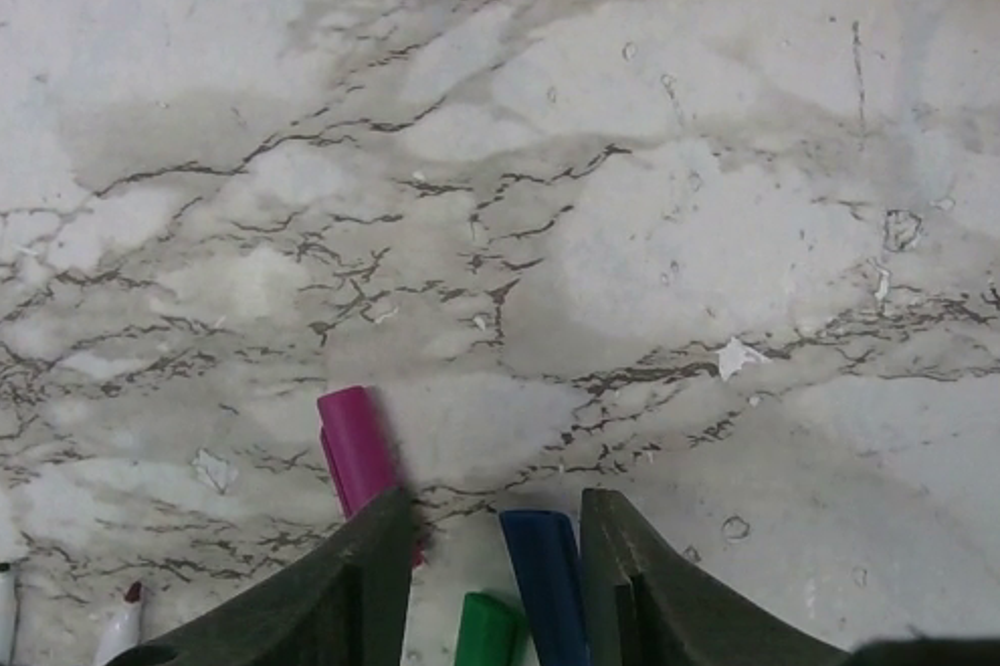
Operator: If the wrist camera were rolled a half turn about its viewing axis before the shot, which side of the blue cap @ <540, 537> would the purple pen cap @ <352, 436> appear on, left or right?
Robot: Right.
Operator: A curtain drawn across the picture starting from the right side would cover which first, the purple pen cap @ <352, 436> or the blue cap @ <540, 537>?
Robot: The blue cap.
